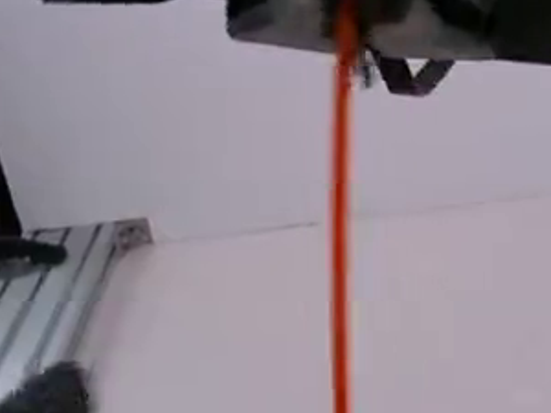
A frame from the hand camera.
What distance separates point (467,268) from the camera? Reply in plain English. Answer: Close to 31.7 in.
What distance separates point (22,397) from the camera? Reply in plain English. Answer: Close to 3.3 in.
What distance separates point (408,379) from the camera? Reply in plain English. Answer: Close to 26.6 in.
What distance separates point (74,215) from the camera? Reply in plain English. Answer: Close to 36.9 in.
